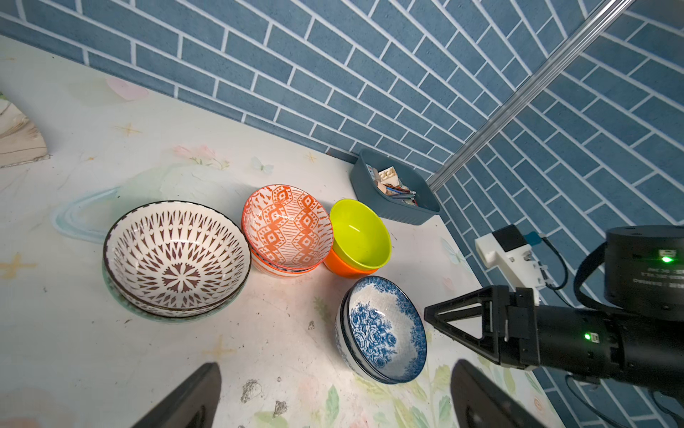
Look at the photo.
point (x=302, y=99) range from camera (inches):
20.6
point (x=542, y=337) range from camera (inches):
8.4
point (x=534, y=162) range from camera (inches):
24.1
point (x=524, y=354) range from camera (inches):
8.0
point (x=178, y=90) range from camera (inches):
17.4
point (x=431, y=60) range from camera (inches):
21.0
